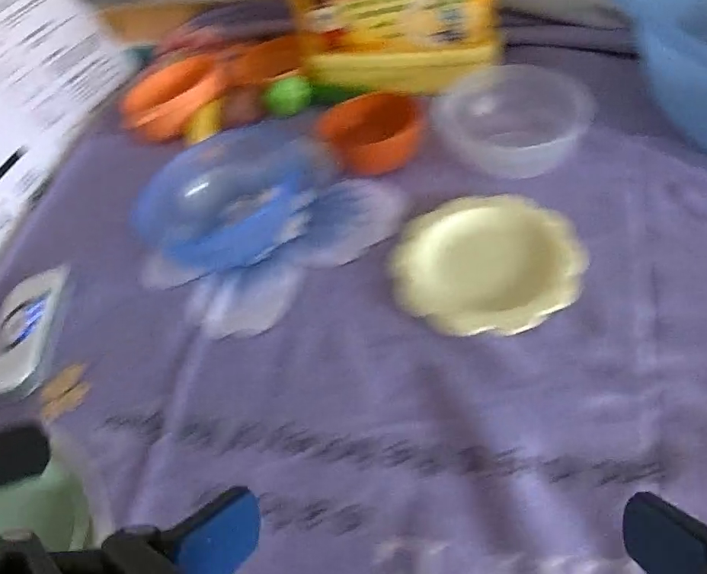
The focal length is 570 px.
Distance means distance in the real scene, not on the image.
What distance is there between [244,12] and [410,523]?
19.77 inches

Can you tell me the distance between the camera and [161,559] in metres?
0.076

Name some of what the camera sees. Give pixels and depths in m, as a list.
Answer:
- pale yellow plate [490, 264]: 0.296 m

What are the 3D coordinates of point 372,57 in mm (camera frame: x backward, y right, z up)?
(-406, 9, 175)

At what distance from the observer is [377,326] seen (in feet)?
0.940

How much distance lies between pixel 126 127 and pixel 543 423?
1.515ft

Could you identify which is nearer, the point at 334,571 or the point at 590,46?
the point at 334,571

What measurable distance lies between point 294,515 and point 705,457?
0.593ft

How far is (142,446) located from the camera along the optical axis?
0.271 m

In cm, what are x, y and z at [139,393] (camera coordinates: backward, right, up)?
(-29.5, -12.0, -5.5)

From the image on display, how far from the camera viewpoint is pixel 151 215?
1.099 ft

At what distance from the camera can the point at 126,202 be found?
422 millimetres

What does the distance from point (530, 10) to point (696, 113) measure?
0.640ft

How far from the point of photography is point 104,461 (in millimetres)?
270

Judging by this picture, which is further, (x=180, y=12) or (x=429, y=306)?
(x=180, y=12)

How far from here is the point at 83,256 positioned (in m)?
0.392

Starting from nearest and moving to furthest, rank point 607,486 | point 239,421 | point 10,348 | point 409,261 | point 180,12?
1. point 607,486
2. point 239,421
3. point 409,261
4. point 10,348
5. point 180,12

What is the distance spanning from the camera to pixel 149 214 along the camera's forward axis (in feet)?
1.097
